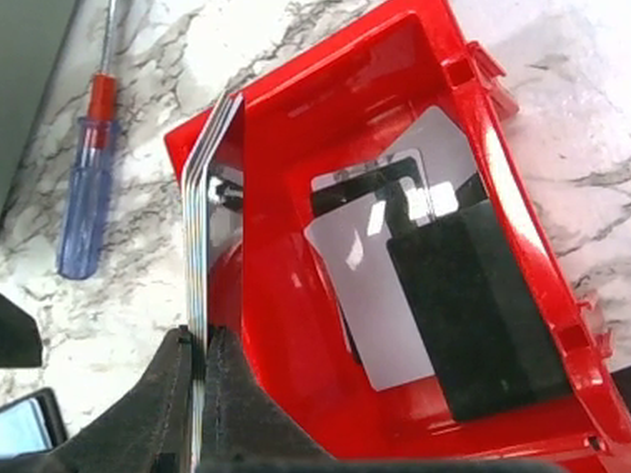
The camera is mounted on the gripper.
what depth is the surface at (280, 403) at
About 25.9 cm
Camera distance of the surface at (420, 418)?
About 29.8 cm
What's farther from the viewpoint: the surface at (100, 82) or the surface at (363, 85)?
The surface at (100, 82)
